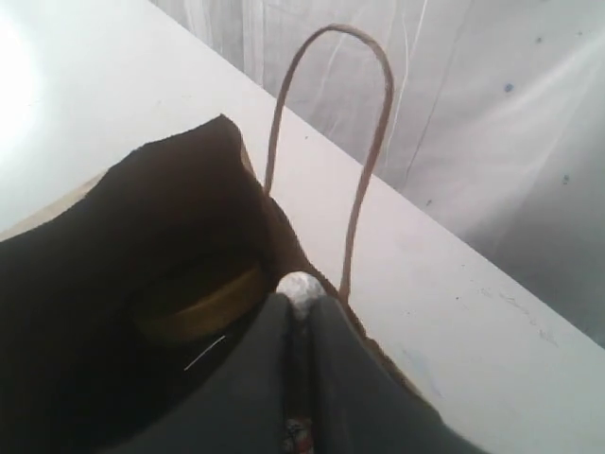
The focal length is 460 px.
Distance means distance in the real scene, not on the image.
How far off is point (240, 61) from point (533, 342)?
0.694 m

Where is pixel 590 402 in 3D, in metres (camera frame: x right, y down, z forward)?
(0.263, 0.179, 0.427)

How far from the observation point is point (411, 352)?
455 mm

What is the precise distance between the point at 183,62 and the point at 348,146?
0.304m

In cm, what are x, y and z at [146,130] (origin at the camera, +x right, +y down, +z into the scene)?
(-21.8, -10.6, 65.4)

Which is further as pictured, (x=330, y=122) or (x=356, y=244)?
(x=330, y=122)

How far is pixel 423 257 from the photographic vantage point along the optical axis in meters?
0.529

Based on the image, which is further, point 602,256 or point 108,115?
point 108,115

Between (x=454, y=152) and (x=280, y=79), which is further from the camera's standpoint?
(x=280, y=79)

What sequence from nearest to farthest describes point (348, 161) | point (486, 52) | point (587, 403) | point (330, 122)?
point (587, 403)
point (486, 52)
point (348, 161)
point (330, 122)

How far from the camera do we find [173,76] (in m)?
0.746

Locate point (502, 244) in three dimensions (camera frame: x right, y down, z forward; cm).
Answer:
(26.6, 5.1, 62.3)

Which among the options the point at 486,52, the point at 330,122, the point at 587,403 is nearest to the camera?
the point at 587,403

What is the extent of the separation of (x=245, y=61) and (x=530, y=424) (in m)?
0.738

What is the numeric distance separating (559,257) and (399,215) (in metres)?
0.201

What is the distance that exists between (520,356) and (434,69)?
0.344 meters

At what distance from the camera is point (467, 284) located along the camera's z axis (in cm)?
50.8

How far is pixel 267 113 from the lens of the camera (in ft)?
2.270

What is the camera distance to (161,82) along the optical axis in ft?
2.405

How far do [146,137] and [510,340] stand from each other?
511mm

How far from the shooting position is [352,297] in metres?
0.491

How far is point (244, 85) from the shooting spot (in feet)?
2.415

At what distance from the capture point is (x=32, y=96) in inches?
27.24
